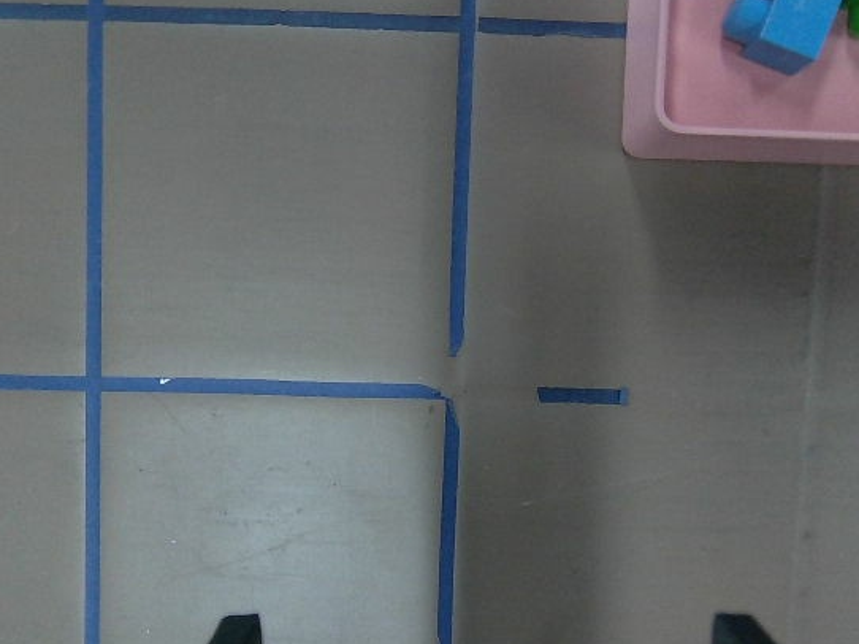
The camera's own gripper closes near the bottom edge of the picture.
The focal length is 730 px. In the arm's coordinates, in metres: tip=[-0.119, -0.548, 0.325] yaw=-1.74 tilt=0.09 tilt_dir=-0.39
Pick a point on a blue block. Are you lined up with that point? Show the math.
Blue block: at (782, 18)
Spot straight below the gripper: (448, 436)
Offset right in the image ≈ 0.205 m
Offset up in the image ≈ 0.254 m
Image right, in the arm's axes = (cos(yaw), sin(yaw)) = (cos(-1.74), sin(-1.74)) = (-0.168, -0.986)
Image up, in the arm's axes = (-sin(yaw), cos(yaw)) = (0.986, -0.168)
Move = offset right · image right + offset up · image up = 0.205 · (-0.168, -0.986) + 0.254 · (0.986, -0.168) = (0.216, -0.245) m
Goal = tip + move = (-0.119, -0.548) + (0.216, -0.245) = (0.097, -0.793) m
Length of the move = √(0.216² + (-0.245)²) = 0.327 m
Lined up (within 0.02 m)? 0.327 ≥ 0.02, so no
